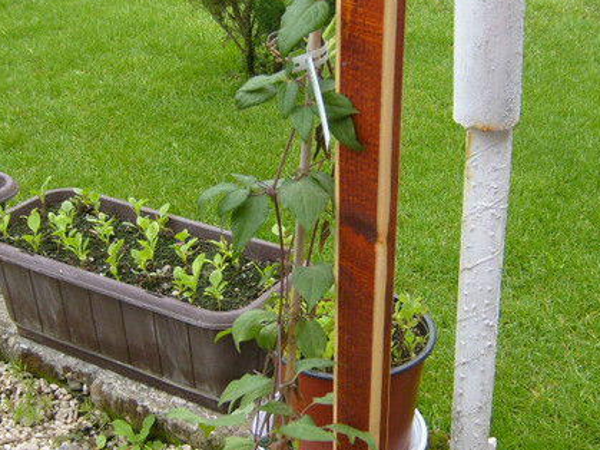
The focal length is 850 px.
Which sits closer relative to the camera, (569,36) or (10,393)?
(10,393)

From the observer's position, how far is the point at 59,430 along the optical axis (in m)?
2.67

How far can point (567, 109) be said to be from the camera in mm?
4599

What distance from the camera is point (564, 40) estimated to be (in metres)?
5.51

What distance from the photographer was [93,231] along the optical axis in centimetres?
295

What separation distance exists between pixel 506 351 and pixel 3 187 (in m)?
1.89

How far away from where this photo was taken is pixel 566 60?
17.1ft

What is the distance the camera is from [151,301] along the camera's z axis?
8.21 ft

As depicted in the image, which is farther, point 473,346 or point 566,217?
point 566,217

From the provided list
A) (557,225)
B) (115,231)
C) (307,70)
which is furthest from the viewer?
(557,225)

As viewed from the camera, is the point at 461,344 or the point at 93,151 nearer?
the point at 461,344

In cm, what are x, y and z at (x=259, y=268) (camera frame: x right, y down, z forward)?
(-13, 14, 275)

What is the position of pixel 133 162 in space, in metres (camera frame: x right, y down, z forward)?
(-0.79, -0.30, 4.10)

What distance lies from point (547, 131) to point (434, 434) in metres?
2.38

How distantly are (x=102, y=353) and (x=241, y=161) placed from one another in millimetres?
1547

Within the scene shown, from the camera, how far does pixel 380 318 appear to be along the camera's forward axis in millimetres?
1515

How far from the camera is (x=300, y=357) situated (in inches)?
84.5

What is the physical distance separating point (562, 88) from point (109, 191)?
2.64 metres

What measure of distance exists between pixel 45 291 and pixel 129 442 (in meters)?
0.56

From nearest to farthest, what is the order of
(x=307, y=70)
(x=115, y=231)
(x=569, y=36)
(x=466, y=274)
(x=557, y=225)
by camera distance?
(x=307, y=70)
(x=466, y=274)
(x=115, y=231)
(x=557, y=225)
(x=569, y=36)

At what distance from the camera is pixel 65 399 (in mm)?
2795

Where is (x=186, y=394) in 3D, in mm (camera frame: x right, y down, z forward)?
(-346, 519, 2608)

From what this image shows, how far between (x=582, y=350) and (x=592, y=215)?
0.97 metres
